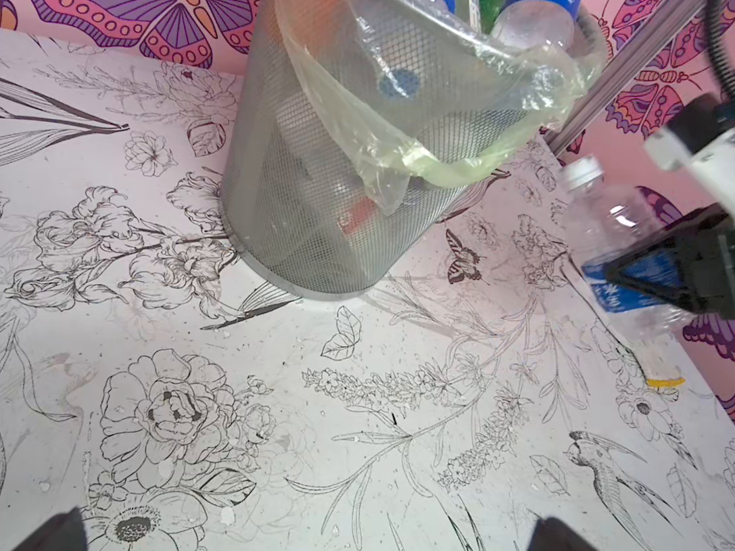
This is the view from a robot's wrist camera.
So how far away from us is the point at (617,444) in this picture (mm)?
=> Its depth is about 569 mm.
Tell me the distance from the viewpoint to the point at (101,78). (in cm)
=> Estimated at 51 cm.
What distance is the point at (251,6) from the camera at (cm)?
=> Roughly 58 cm from the viewpoint.
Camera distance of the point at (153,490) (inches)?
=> Looks like 12 in.
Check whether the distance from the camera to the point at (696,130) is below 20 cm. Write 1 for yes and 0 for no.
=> 0
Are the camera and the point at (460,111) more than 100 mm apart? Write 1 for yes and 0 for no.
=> 1
